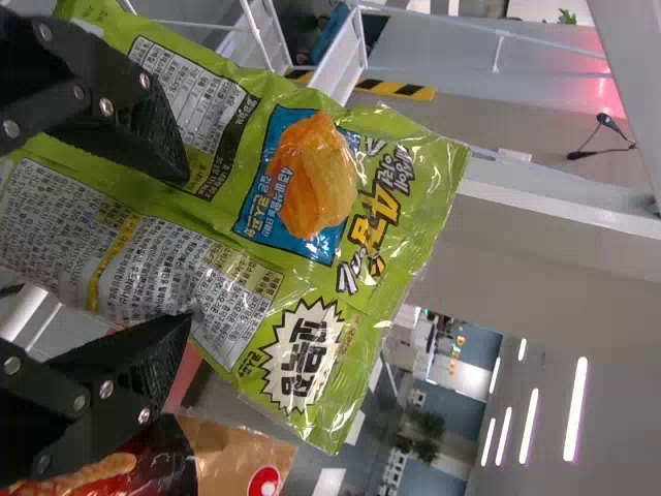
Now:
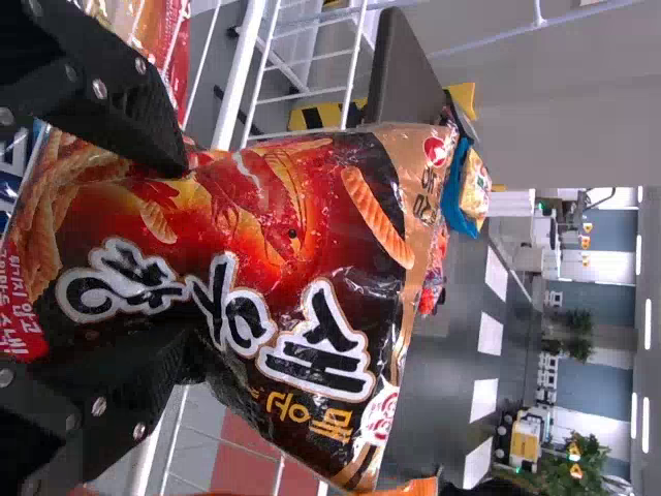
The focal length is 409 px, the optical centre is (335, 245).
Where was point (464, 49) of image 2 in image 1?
hidden
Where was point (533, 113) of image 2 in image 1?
[433, 245]
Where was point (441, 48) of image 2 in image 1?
hidden
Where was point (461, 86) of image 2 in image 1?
hidden
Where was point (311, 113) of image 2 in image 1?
hidden
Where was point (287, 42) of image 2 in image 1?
hidden
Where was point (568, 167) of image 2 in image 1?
[451, 298]
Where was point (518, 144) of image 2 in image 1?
hidden
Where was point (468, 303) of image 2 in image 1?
hidden
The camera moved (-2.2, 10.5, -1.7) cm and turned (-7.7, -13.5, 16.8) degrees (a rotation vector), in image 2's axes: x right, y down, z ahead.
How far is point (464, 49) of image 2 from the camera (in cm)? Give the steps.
Match in image 1: hidden, so can't triangulate
Depth by eye ≈ 136.3 cm
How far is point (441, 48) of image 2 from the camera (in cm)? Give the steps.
Match in image 1: hidden, so can't triangulate
Depth by eye ≈ 141.0 cm
